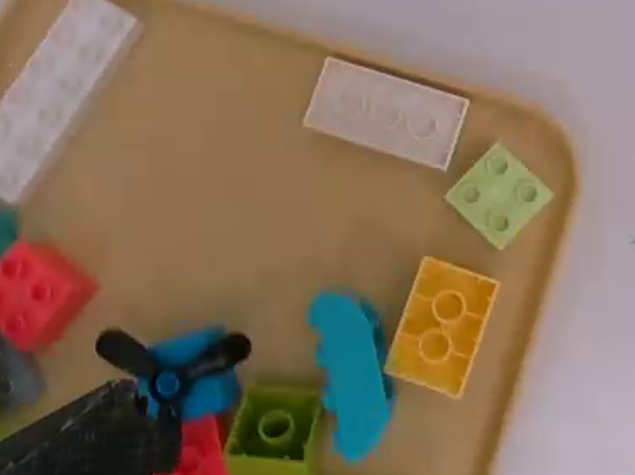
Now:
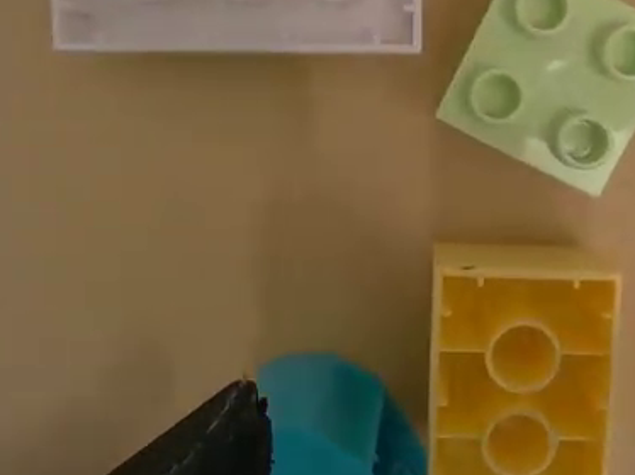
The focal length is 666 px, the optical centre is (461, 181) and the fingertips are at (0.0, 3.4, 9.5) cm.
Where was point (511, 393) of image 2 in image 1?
[439, 321]
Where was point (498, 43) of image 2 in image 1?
[477, 174]
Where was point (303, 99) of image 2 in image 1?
[390, 176]
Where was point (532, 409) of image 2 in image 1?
[445, 333]
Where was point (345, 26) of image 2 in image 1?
[419, 150]
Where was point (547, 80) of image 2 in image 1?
[492, 194]
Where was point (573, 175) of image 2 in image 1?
[492, 237]
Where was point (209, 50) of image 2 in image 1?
[362, 143]
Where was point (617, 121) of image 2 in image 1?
[516, 219]
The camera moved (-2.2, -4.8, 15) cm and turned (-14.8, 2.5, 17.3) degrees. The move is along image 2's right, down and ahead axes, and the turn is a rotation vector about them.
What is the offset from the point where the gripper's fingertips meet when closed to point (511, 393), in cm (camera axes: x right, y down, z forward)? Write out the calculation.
In image 1: (439, 321)
Lens distortion: small
With the camera's turn undone = (439, 321) rotated by (14.8, -2.5, -17.3) degrees = (427, 154)
Parallax in y = 154 − 393 = -239 px
Pixels from centre = 154 − 181 = -27 px
Depth = (focal length × move down − pixels from centre × move ahead) ÷ parallax = (666 × (-4.8) − (-27) × 15) ÷ (-239) = (-3196.8 − (-405)) ÷ (-239) = -2791.8 ÷ (-239) = 11.7 cm
Right of the camera = (x − centre x) × depth ÷ focal length = (511 − 461) × 11.7 ÷ 666 = 0.9 cm
Down from the camera = (y − centre y) × depth ÷ focal length = (393 − 181) × 11.7 ÷ 666 = 3.7 cm
Offset = (right, down, depth) − fingertips = (0.9, 3.7, 11.7) − (0.0, 3.4, 9.5) = (0.9, 0.3, 2.2) cm
Between the fingers? no
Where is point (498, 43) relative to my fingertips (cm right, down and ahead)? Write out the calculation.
In image 1: (477, 174)
Lens distortion: small
With the camera's turn undone = (477, 174) rotated by (14.8, -2.5, -17.3) degrees = (419, 0)
Parallax in x = 419 − 498 = -79 px
Pixels from centre = 419 − 461 = -42 px
Depth = (focal length × move right − pixels from centre × move ahead) ÷ parallax = (666 × (-2.2) − (-42) × 15) ÷ (-79) = (-1465.2 − (-630)) ÷ (-79) = -835.2 ÷ (-79) = 10.6 cm
Right of the camera = (x − centre x) × depth ÷ focal length = (498 − 461) × 10.6 ÷ 666 = 0.6 cm
Down from the camera = (y − centre y) × depth ÷ focal length = (43 − 181) × 10.6 ÷ 666 = -2.2 cm
Offset = (right, down, depth) − fingertips = (0.6, -2.2, 10.6) − (0.0, 3.4, 9.5) = (0.6, -5.6, 1.1) cm
Between the fingers? no
